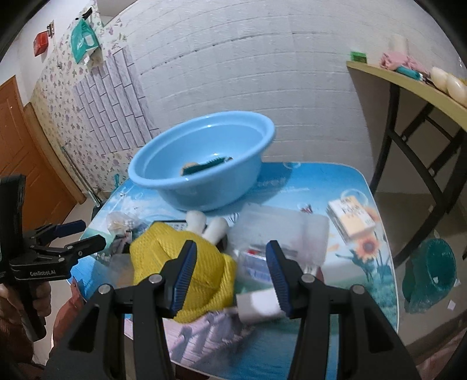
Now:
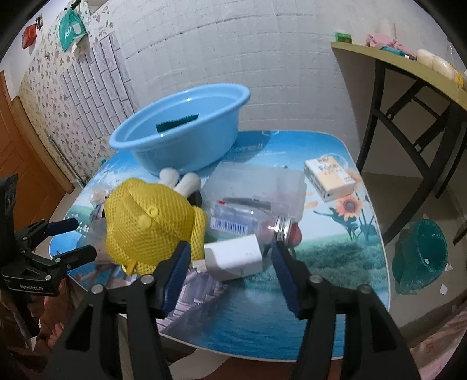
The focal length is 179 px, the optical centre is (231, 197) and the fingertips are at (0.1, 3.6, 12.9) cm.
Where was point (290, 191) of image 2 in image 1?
[315, 239]
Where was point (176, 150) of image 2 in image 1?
[200, 189]
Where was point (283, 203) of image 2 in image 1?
[309, 251]
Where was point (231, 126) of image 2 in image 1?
[256, 164]
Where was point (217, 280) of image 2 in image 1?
[245, 322]
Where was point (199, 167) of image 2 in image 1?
[224, 204]
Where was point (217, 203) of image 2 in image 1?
[247, 251]
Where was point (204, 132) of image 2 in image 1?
[230, 173]
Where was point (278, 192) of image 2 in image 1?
[304, 240]
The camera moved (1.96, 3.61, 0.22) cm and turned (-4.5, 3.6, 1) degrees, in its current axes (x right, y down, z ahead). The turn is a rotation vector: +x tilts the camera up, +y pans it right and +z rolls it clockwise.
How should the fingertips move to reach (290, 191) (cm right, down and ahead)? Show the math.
Same point in image 1: (315, 239)
Lens distortion: too large to triangulate
Depth by eye ~ 18.1 cm
Right of the camera ~ 6.2 cm
Down from the camera ~ -0.6 cm
From the fingertips = (right, down, depth) - fingertips = (6.2, -0.6, 18.1) - (0.1, 3.6, 12.9) = (6.1, -4.2, 5.2) cm
Between the fingers? no
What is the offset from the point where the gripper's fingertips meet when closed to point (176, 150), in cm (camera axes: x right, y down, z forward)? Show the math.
Same point in image 1: (200, 189)
Lens distortion: too large to triangulate
Depth by eye ~ 22.3 cm
Right of the camera ~ -7.3 cm
Down from the camera ~ -6.2 cm
From the fingertips = (right, down, depth) - fingertips = (-7.3, -6.2, 22.3) - (0.1, 3.6, 12.9) = (-7.4, -9.8, 9.4) cm
Between the fingers? no
